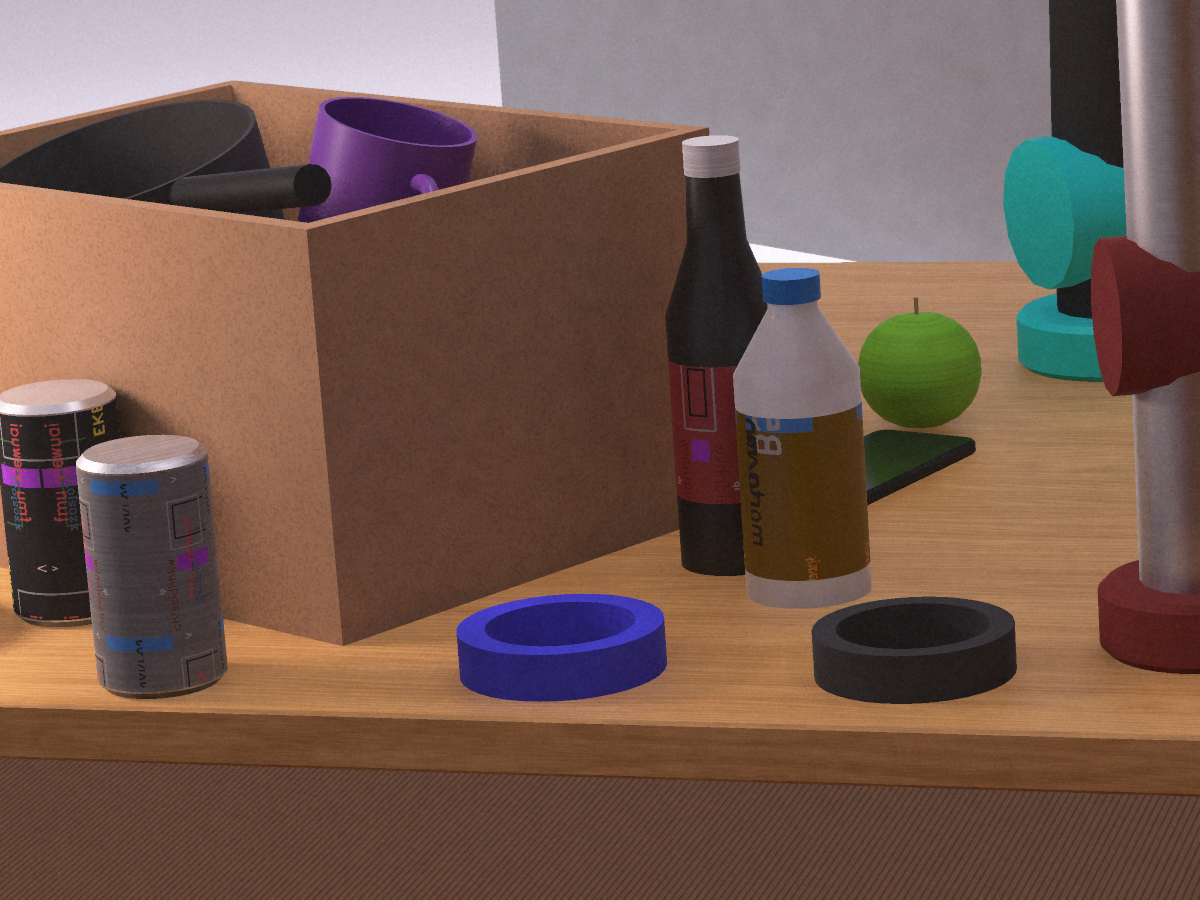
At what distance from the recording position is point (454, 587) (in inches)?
89.33

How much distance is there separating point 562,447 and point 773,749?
1.063ft

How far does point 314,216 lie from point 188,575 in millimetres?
315

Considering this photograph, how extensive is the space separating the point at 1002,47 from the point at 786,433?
4.852 meters

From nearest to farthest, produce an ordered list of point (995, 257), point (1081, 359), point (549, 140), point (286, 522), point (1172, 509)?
1. point (1172, 509)
2. point (286, 522)
3. point (549, 140)
4. point (1081, 359)
5. point (995, 257)

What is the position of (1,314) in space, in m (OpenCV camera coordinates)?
(-0.329, -0.075, 2.357)

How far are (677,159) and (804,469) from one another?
0.232 meters

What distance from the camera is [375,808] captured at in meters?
4.734

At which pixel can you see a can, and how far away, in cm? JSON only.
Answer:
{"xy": [152, 566], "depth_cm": 212.8}

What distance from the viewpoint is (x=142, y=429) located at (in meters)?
2.292

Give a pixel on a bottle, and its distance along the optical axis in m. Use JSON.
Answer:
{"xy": [801, 454], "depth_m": 2.204}

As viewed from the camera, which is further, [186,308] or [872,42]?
[872,42]

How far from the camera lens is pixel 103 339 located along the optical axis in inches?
90.49

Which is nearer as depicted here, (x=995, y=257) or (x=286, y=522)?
(x=286, y=522)

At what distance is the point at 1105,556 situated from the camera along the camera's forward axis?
89.76 inches

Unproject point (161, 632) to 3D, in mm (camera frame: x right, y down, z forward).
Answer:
(-219, 91, 2137)

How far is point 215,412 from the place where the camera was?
2.246 m

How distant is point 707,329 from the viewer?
7.416 feet

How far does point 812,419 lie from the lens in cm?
220.0
